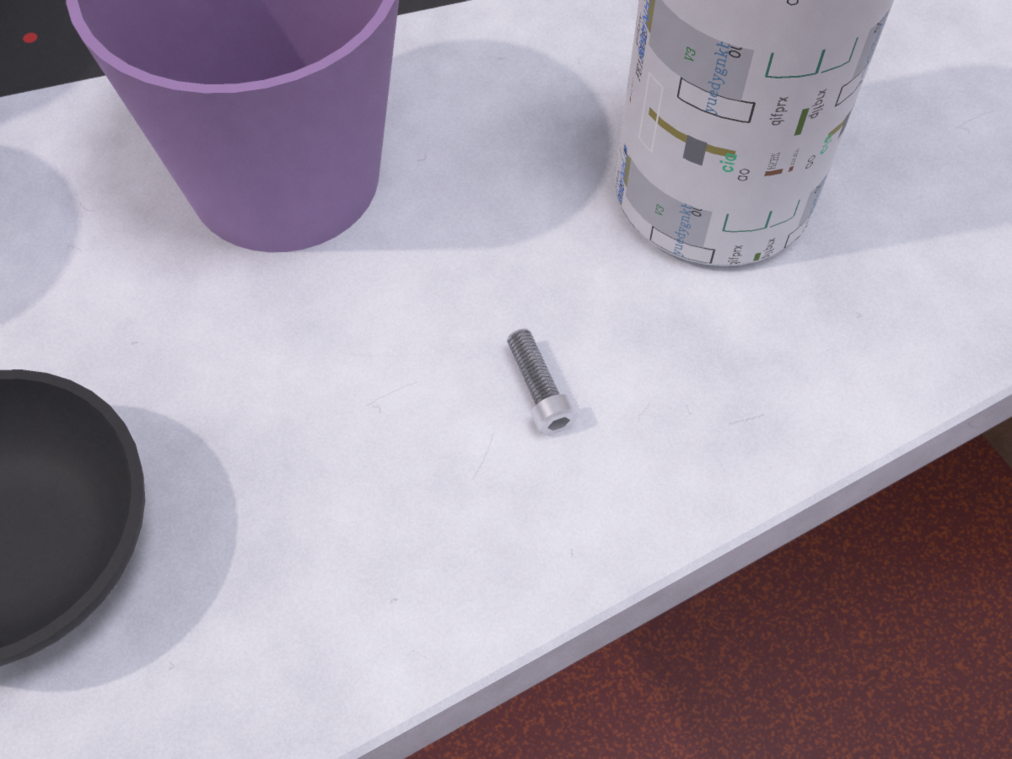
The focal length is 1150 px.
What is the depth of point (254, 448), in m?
0.333
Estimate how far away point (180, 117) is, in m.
0.302
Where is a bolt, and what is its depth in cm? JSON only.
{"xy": [540, 385], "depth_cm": 33.4}
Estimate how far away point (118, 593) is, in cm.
31.1
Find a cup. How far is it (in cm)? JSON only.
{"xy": [260, 134], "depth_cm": 30.8}
